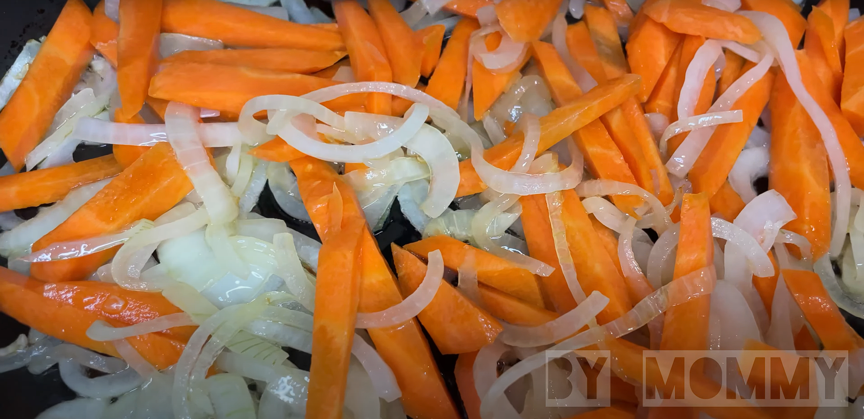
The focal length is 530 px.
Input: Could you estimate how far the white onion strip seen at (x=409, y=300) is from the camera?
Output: 0.127 m
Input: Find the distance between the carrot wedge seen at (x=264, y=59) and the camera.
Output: 0.153 m
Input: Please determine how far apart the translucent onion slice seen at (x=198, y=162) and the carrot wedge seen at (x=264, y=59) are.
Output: 0.036 m
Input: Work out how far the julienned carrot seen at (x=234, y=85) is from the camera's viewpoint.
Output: 0.142 m
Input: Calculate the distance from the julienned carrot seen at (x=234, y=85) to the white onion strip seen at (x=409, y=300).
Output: 0.074 m
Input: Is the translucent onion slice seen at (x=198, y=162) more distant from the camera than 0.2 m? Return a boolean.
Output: False
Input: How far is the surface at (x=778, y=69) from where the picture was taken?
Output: 0.153 m
